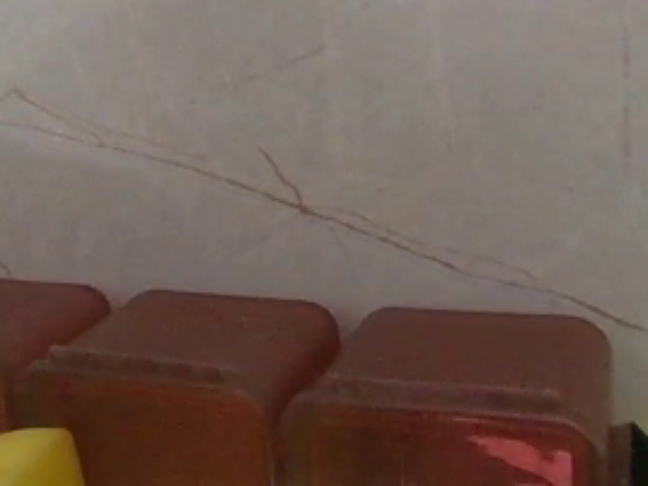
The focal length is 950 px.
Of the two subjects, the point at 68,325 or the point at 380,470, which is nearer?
the point at 380,470

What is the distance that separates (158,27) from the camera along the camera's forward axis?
0.102 m

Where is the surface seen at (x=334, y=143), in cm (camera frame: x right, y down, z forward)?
(0.1, -1.1, 10.0)

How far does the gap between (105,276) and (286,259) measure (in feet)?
0.079

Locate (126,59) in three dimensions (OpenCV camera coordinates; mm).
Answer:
(-22, -21, 105)

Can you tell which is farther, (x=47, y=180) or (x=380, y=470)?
(x=47, y=180)

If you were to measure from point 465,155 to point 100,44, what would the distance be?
4.3 cm

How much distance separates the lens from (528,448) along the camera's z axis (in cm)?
8.1

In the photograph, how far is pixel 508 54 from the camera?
9.1 cm

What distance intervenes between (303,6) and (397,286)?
32 millimetres

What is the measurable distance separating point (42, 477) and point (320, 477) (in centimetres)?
2.4

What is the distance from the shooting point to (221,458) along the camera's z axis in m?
0.091

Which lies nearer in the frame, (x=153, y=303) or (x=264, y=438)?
(x=264, y=438)

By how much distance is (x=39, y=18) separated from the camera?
10.7 centimetres

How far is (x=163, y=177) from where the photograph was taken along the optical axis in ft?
0.357

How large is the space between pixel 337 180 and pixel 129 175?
2.5cm

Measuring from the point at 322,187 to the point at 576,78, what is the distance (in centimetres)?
2.9

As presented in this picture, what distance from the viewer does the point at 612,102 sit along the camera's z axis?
89mm

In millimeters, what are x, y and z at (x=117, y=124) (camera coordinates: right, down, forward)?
(-24, -14, 108)

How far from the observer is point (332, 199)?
10.3cm

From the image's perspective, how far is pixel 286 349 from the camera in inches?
3.81
